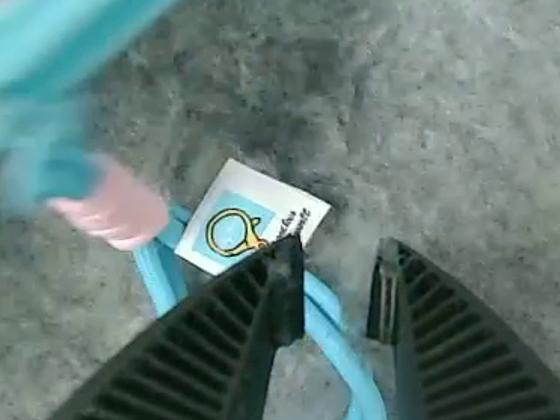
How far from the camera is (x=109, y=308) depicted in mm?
190

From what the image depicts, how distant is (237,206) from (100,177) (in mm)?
63

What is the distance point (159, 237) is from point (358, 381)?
2.57 inches

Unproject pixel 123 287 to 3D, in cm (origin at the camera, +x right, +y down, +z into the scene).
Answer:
(-4.1, 2.0, 19.0)

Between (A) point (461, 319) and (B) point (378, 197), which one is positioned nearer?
(A) point (461, 319)

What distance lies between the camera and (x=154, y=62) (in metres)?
0.202

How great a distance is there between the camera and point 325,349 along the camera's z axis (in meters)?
0.182

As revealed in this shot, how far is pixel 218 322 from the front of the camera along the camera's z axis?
0.349ft

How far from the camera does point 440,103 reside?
19.3cm

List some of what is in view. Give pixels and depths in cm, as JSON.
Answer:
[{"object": "paper tag", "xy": [251, 221], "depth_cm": 19.0}]

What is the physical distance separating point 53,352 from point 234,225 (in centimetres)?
5.6

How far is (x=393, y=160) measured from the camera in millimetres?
191

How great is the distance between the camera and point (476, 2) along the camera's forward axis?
0.198m

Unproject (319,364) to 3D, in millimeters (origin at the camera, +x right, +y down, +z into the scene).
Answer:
(11, 41, 183)

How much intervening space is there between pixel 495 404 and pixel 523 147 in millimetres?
116

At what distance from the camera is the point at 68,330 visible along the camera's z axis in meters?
0.189

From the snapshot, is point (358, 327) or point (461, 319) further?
point (358, 327)
